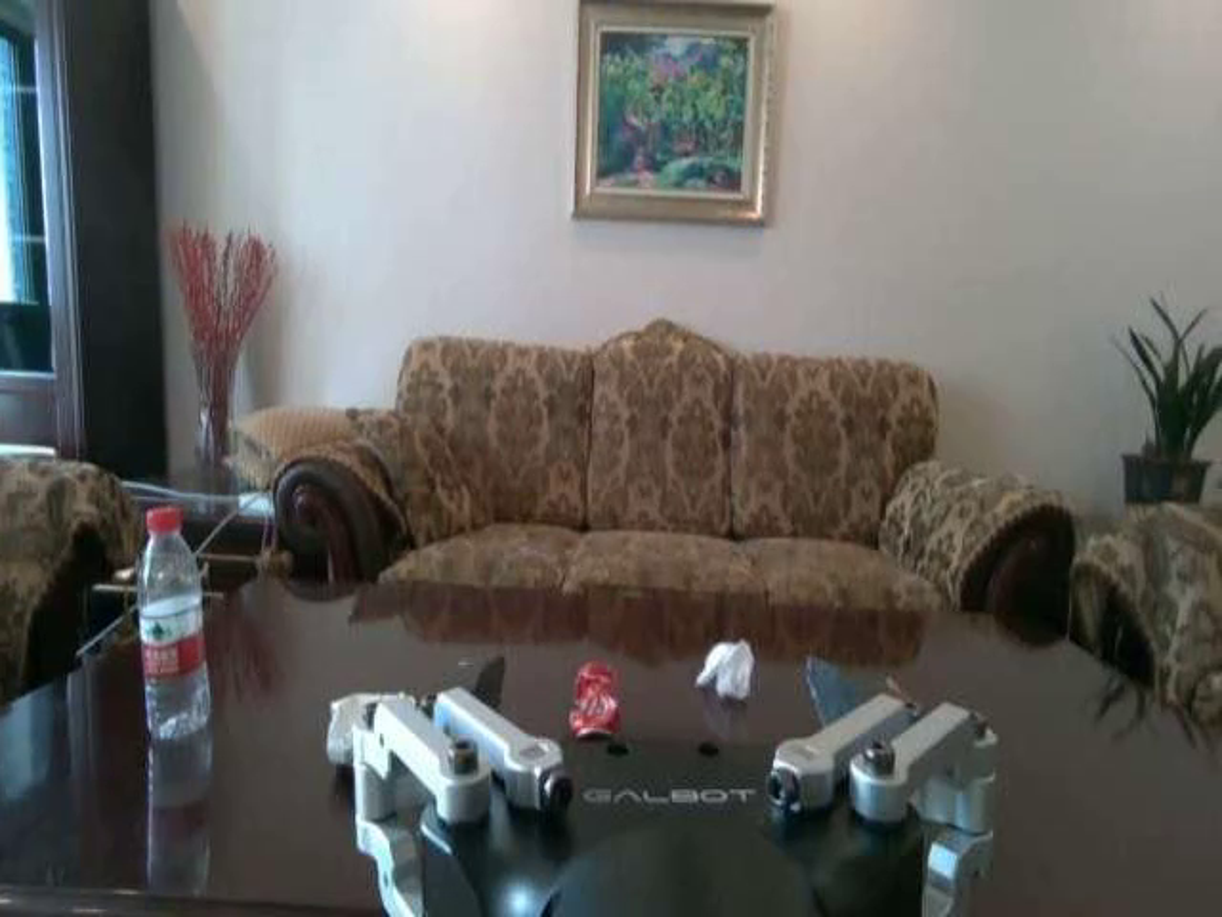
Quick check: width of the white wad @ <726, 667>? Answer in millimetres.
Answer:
70 millimetres
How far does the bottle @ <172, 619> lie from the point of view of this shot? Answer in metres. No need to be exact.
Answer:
0.73 metres
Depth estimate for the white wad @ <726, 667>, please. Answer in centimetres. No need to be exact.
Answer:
92 centimetres
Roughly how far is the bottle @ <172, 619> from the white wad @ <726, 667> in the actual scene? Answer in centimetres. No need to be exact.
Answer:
72 centimetres
